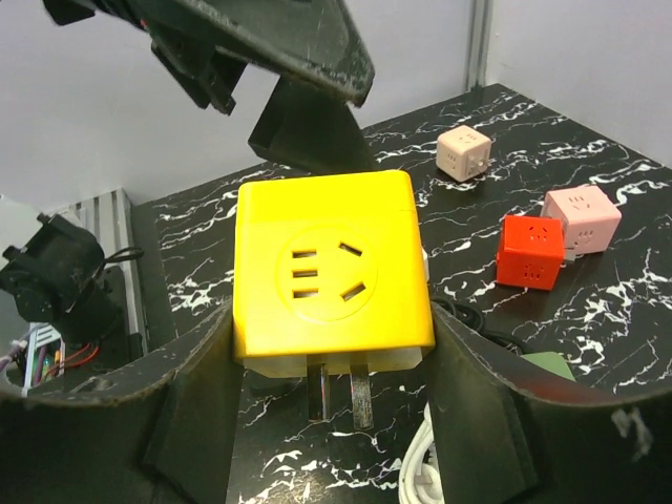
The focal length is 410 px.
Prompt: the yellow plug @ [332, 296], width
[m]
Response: Best guess: 0.057 m.

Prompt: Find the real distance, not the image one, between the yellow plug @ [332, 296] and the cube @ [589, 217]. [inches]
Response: approx 17.1 in

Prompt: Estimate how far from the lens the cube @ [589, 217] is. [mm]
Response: 449 mm.

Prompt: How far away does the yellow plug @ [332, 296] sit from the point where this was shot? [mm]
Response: 119 mm from the camera.

